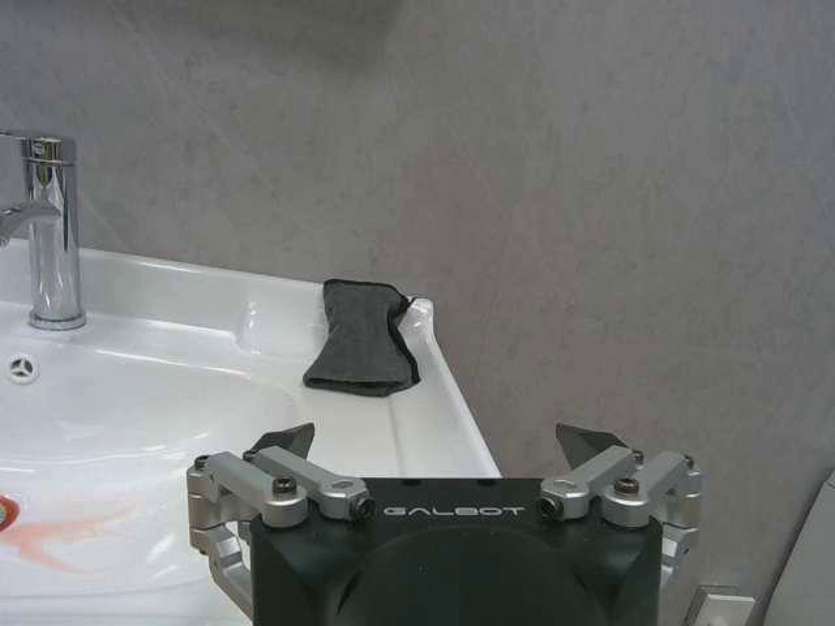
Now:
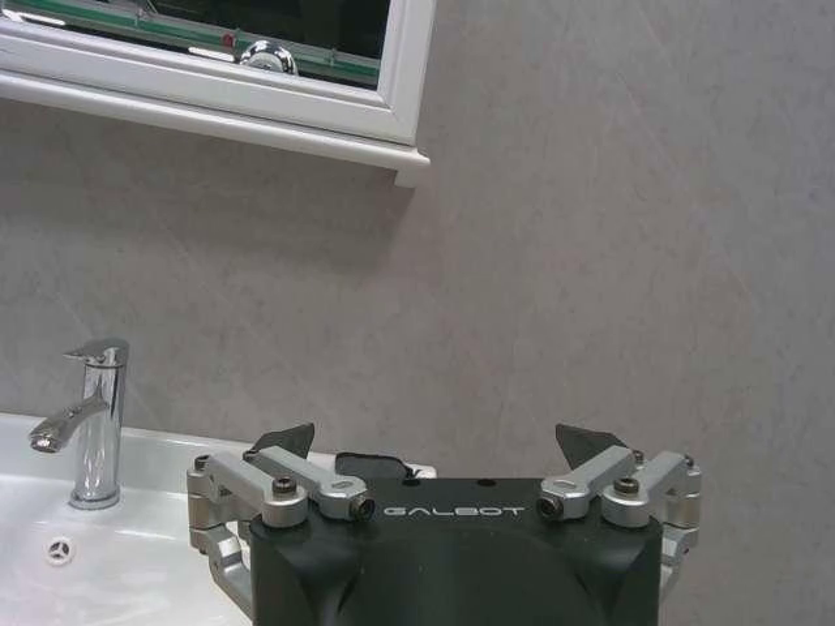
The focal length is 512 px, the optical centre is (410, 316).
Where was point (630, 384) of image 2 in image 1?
[647, 216]
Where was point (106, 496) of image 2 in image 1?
[70, 317]
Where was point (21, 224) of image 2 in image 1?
out of view
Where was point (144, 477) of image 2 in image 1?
[111, 302]
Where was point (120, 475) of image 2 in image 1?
[84, 298]
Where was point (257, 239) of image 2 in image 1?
[225, 21]
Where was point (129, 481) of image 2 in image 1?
[95, 306]
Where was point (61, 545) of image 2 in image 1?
[23, 363]
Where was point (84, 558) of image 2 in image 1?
[49, 380]
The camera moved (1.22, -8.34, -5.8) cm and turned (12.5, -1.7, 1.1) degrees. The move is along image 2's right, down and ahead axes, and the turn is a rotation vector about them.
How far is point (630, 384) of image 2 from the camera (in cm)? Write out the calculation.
Same point in image 1: (647, 216)
Lens distortion: small
Corrected for the turn = (647, 216) rotated by (-12.5, 1.7, -1.1) degrees = (660, 324)
Disparity in y = 324 − 384 = -60 px
Pixels from centre = 324 − 316 = 8 px
Depth = (focal length × move down − pixels from centre × move ahead) ÷ disparity = (512 × (-8.34) − 8 × (-5.8)) ÷ (-60) = (-4270.08 − (-46.4)) ÷ (-60) = -4223.68 ÷ (-60) = 70.4 cm
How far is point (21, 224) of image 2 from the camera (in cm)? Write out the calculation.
Same point in image 1: out of view, so can't triangulate
Depth by eye ≈ 60.8 cm
